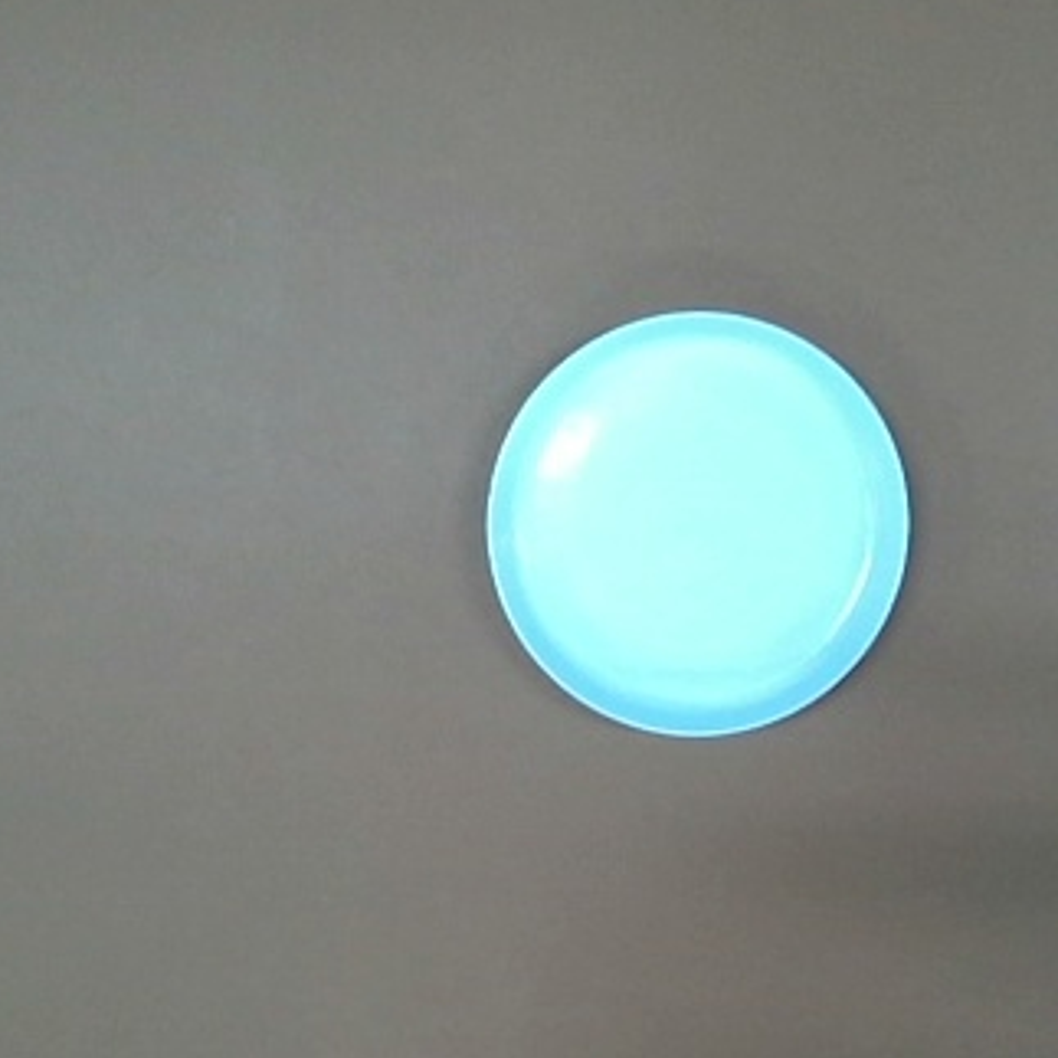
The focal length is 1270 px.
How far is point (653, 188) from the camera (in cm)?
55.8
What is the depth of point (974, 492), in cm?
57.4
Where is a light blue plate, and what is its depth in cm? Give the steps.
Position in the image: (696, 492)
Endpoints: (549, 673), (848, 375)
Size in pixels = √((848 − 549)² + (673 − 375)²) = 422 px
Physical size ≈ 18.6 cm
Distance from the camera = focal length × physical size ÷ size in pixels = 1270 × 18.6 ÷ 422 = 56.0 cm
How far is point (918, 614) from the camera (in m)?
0.583
